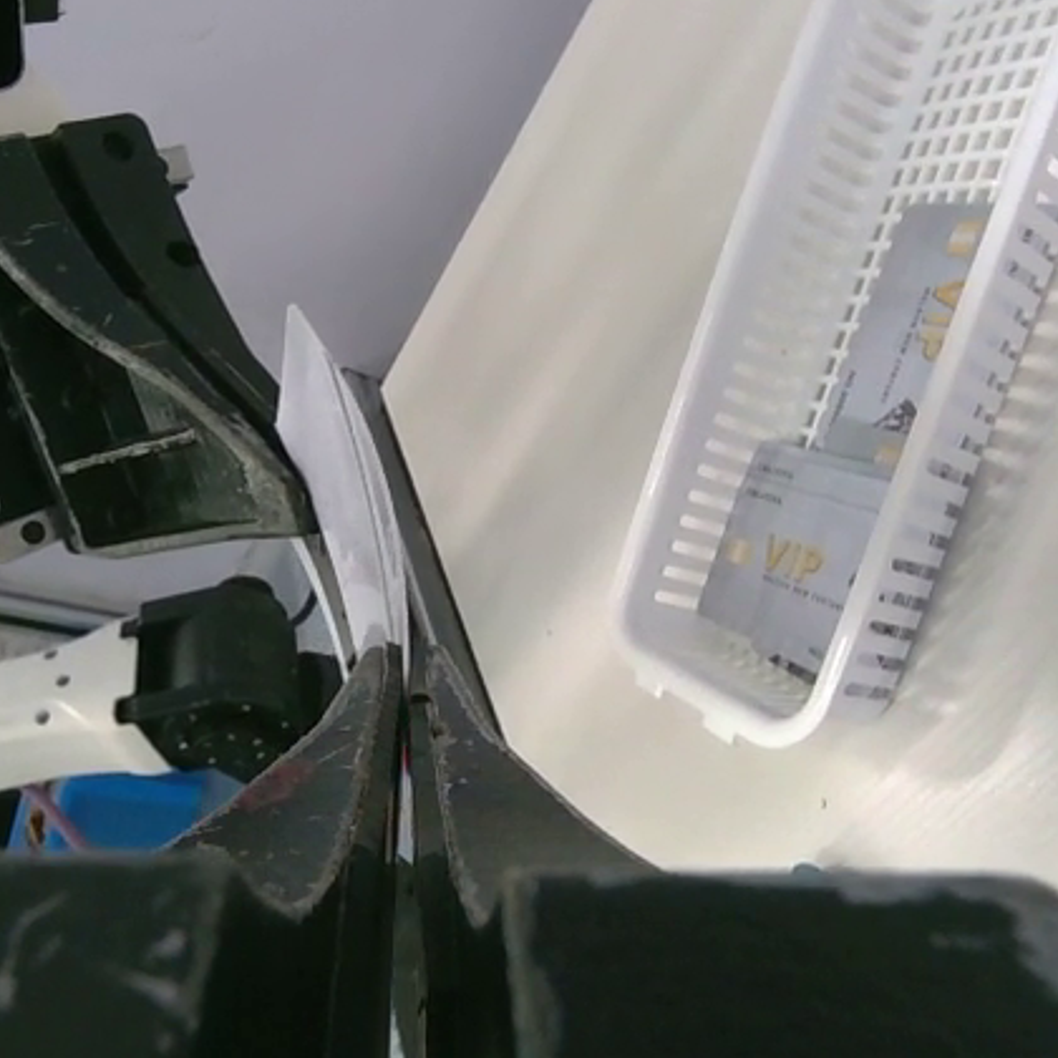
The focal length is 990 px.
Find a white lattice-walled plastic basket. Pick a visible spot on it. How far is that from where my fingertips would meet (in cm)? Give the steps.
Where the fingertips would meet: at (408, 666), depth ~ 14.9 cm
White lattice-walled plastic basket: at (968, 46), depth ~ 32.2 cm
Forward = object depth - fingertip depth = 32.2 - 14.9 = 17.3 cm
Right of the fingertips ~ 18.1 cm
Down from the fingertips ~ -18.1 cm
Distance = sqrt(forward**2 + right**2 + down**2) = sqrt(17.3**2 + 18.1**2 + (-18.1)**2) = 30.9 cm
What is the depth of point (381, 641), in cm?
15.4
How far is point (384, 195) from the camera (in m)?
0.682
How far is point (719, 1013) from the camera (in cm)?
3.1
